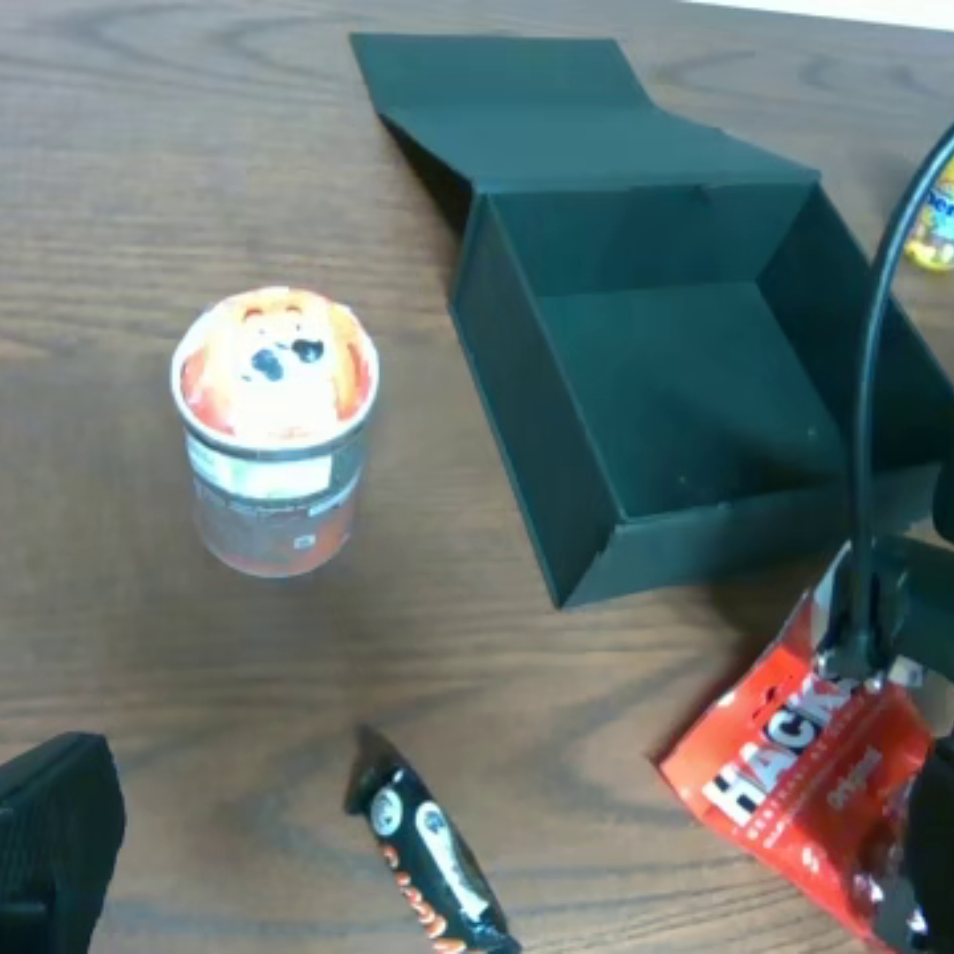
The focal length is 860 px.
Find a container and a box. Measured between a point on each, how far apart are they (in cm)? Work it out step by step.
Container: pixel (274, 359), depth: about 30.3 cm
Box: pixel (663, 263), depth: about 48.3 cm
Difference in the image plane: about 18.7 cm
Depth difference = 48.3 - 30.3 = 18.0 cm
Total distance = sqrt(difference in the image plane^2 + depth difference^2) = sqrt(18.7^2 + 18.0^2) = 26.0 cm
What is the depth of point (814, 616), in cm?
29.5
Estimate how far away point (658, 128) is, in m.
0.527
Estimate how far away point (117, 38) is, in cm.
51.6
